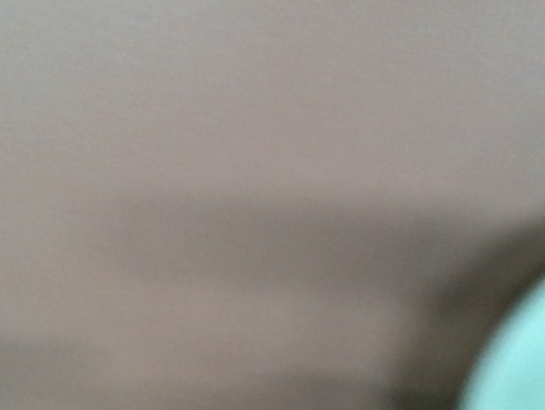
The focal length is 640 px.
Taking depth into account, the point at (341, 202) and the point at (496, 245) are 0.06 m apart.
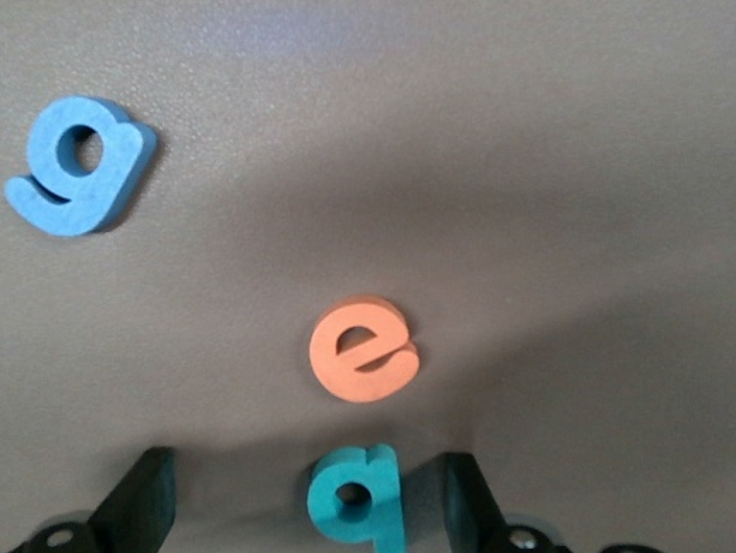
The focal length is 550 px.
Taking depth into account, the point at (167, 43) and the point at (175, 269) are 0.05 m apart.
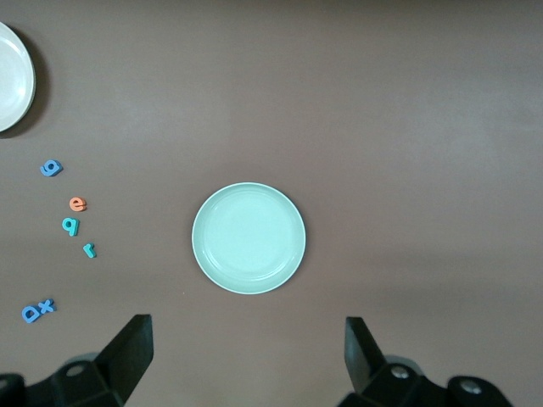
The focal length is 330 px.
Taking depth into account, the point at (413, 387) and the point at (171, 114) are 0.57 m apart.
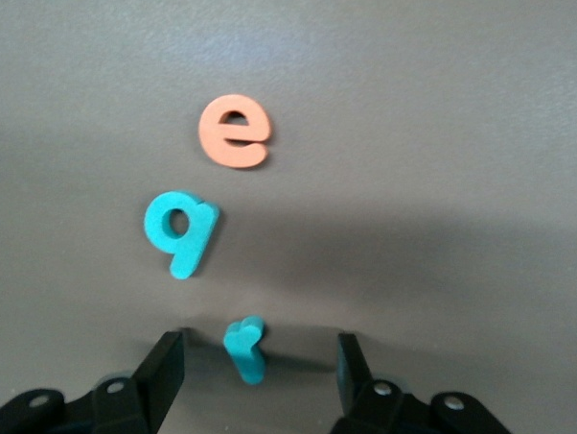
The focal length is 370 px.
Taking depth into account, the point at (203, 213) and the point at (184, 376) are 0.08 m apart.
